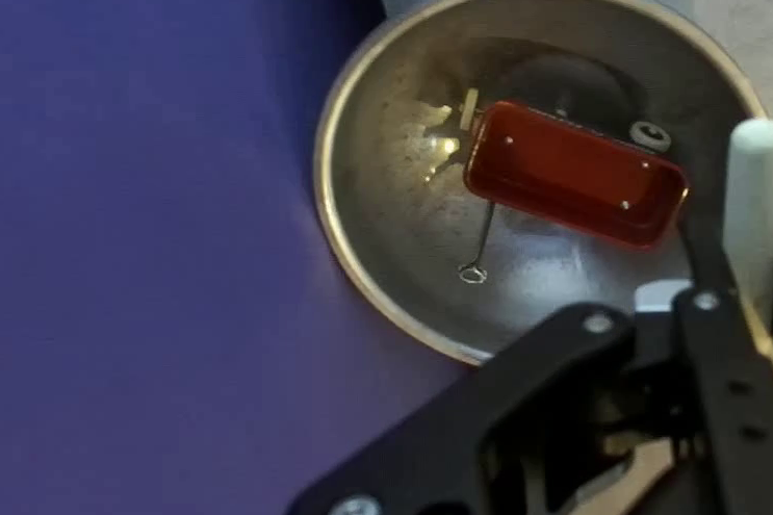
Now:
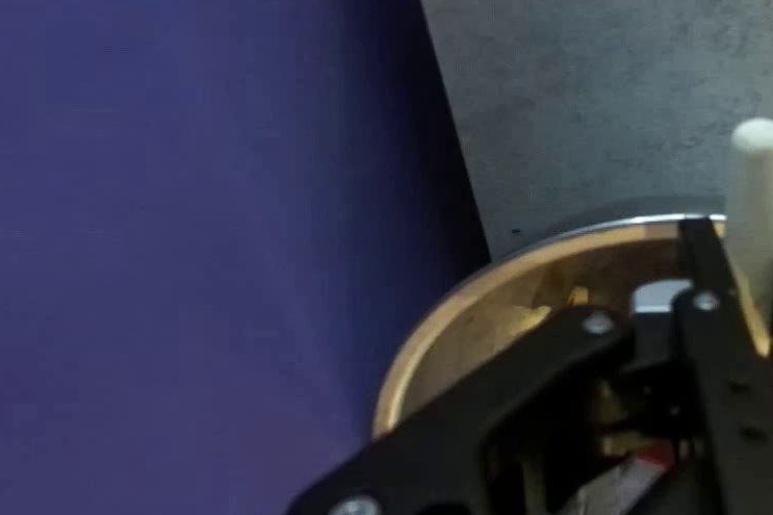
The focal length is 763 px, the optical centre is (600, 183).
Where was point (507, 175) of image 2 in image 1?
out of view
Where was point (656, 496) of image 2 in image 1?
on the gripper
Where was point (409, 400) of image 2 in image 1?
[339, 141]
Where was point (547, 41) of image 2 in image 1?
out of view
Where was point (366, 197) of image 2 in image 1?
out of view
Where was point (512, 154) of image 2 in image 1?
out of view
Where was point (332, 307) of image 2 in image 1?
[278, 66]
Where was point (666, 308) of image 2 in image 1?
on the gripper
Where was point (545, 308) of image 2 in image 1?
[446, 104]
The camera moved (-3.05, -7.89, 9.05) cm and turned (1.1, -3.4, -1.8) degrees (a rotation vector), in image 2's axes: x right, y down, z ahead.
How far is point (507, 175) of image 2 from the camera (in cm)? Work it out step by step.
Same point in image 1: out of view, so can't triangulate
Estimated depth ≈ 26.7 cm
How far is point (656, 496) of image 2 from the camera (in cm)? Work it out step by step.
Same point in image 1: it moves with the camera, so can't triangulate
Estimated depth ≈ 8.8 cm
